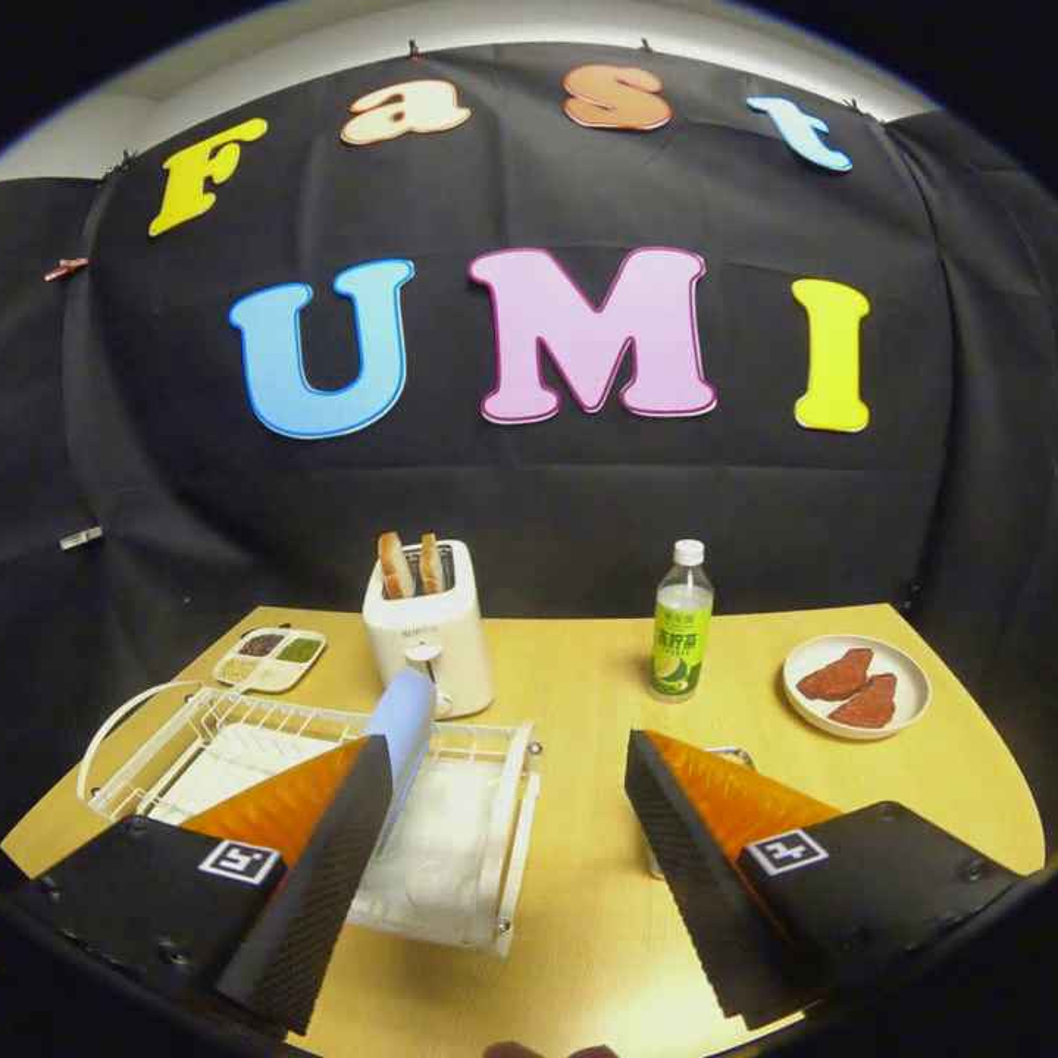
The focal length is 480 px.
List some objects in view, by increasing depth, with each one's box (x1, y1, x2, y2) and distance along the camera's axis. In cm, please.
1. white wire dish rack: [76, 682, 541, 957], 31.2 cm
2. red meat slice: [827, 673, 896, 729], 40.9 cm
3. white toaster: [363, 539, 494, 719], 46.4 cm
4. green plastic bottle: [647, 539, 713, 702], 46.6 cm
5. red meat slice: [796, 648, 873, 701], 47.3 cm
6. bread slice: [378, 532, 417, 600], 51.7 cm
7. white divided plate: [783, 635, 930, 741], 53.1 cm
8. yellow letter I: [792, 279, 870, 432], 56.8 cm
9. white divided plate: [213, 627, 326, 694], 58.9 cm
10. pink letter M: [469, 247, 717, 425], 59.9 cm
11. blue letter U: [228, 259, 414, 439], 66.2 cm

